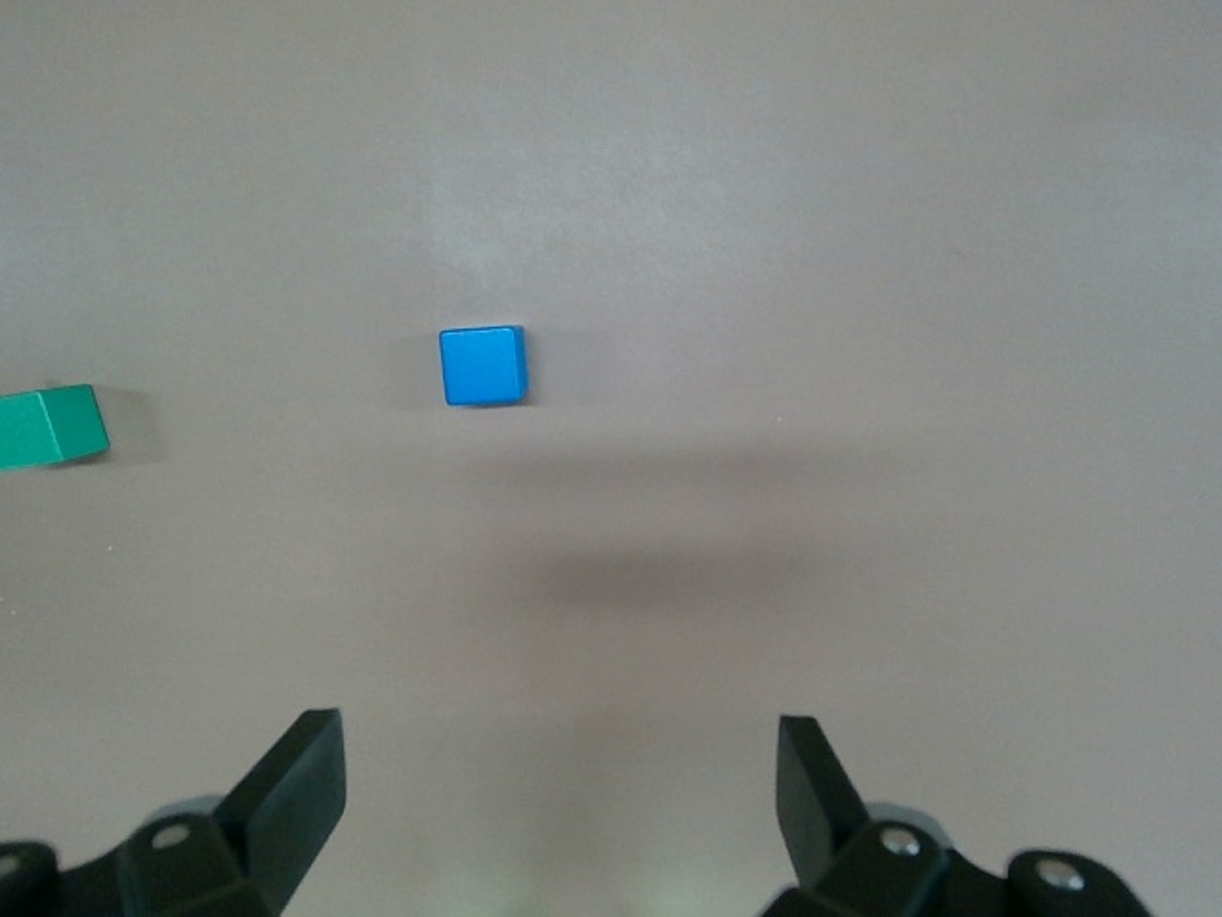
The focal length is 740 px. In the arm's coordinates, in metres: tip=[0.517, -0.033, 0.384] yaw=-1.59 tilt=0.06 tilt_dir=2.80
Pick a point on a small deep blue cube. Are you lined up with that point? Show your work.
Small deep blue cube: pixel (482, 358)
Where the gripper would land: (605, 453)
Error right in the image ≈ -0.079 m
Error up in the image ≈ 0.072 m
Image right, in the arm's axes = (cos(yaw), sin(yaw)) = (cos(-1.59), sin(-1.59)) = (-0.019, -1.000)
Image up, in the arm's axes = (-sin(yaw), cos(yaw)) = (1.000, -0.019)
Move = error right * image right + error up * image up = -0.079 * (-0.019, -1.000) + 0.072 * (1.000, -0.019) = (0.074, 0.078) m
Target = tip + move = (0.517, -0.033) + (0.074, 0.078) = (0.591, 0.045) m
Distance to move = sqrt(0.074^2 + 0.078^2) = 0.108 m
Lined up (within 0.02 m)? 0.108 >= 0.02, so no
